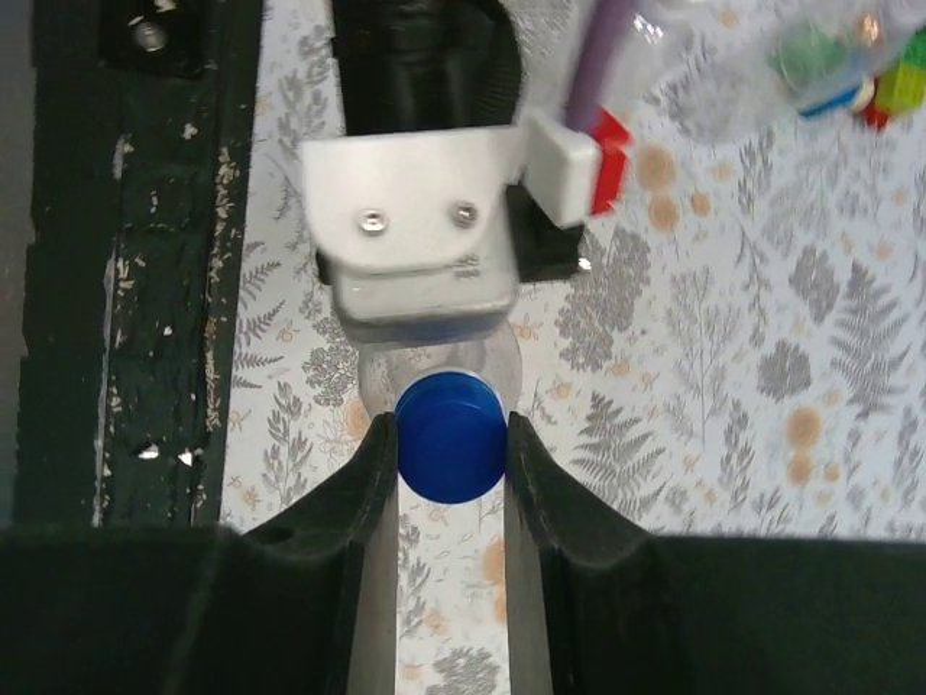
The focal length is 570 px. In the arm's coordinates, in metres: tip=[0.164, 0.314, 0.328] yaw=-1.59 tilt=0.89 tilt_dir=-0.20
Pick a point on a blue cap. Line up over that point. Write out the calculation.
Blue cap: pixel (452, 423)
Going straight down, the gripper lands at: (458, 427)
Offset right in the picture: about -0.003 m
Offset up in the picture: about 0.002 m
Picture right, in the arm's axes = (cos(yaw), sin(yaw)) = (cos(-1.59), sin(-1.59)) = (-0.019, -1.000)
Picture up, in the arm's axes = (-sin(yaw), cos(yaw)) = (1.000, -0.019)
Move = offset right * picture right + offset up * picture up = -0.003 * (-0.019, -1.000) + 0.002 * (1.000, -0.019) = (0.002, 0.003) m
New position = tip + move = (0.164, 0.314) + (0.002, 0.003) = (0.166, 0.317) m
Length of the move = sqrt(0.002^2 + 0.003^2) = 0.004 m
Lined up before the move (within 0.02 m)? 0.004 < 0.02, so yes
